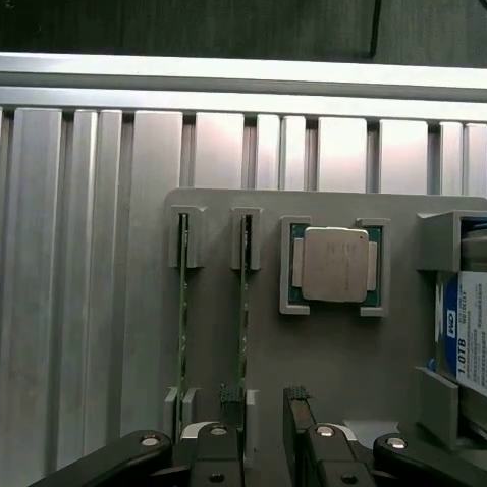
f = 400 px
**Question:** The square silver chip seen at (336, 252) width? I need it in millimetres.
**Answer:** Somewhere near 38 mm.

